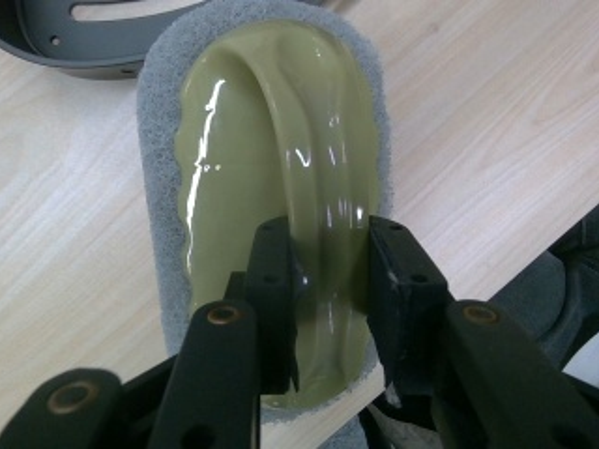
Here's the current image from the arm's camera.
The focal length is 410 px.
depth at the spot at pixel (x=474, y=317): 0.07 m.
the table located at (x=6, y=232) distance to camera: 0.21 m.
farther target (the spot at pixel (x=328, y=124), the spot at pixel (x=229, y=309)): The spot at pixel (x=328, y=124).
